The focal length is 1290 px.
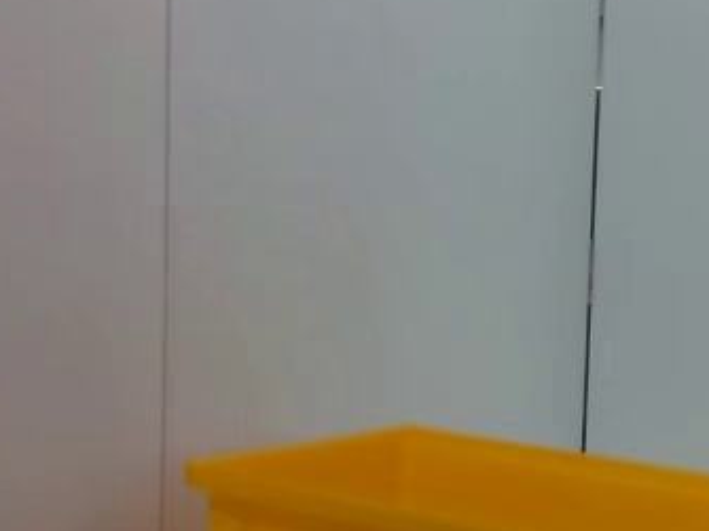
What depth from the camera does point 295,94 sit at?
25.55 inches

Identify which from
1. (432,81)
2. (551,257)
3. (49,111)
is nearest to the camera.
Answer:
(49,111)

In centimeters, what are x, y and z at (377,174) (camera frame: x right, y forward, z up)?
(1.3, 70.3, 5.0)

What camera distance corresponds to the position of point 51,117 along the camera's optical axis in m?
0.533

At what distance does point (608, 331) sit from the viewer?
34.94 inches

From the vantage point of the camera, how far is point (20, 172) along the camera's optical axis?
1.709 feet

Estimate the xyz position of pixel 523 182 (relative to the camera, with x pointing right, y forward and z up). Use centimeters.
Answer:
(10.9, 82.4, 5.3)

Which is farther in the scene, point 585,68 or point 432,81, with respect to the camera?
point 585,68

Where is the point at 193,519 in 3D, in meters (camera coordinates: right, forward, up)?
(-0.075, 0.603, -0.119)

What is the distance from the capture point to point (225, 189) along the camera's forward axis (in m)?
0.612

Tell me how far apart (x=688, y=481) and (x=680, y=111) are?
396 millimetres

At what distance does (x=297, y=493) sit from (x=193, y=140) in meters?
0.186

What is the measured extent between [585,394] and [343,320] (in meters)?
0.281

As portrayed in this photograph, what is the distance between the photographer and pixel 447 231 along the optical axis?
0.758m

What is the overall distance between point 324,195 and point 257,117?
6.3 cm

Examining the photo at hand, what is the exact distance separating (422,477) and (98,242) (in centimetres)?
18.6

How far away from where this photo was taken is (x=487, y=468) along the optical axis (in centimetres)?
58.2

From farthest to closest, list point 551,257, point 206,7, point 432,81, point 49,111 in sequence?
1. point 551,257
2. point 432,81
3. point 206,7
4. point 49,111

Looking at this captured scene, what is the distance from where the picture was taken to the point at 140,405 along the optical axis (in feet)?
1.883

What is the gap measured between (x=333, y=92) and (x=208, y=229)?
11.5 cm

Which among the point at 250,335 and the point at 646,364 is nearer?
the point at 250,335

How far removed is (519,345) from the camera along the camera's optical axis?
83.1 cm
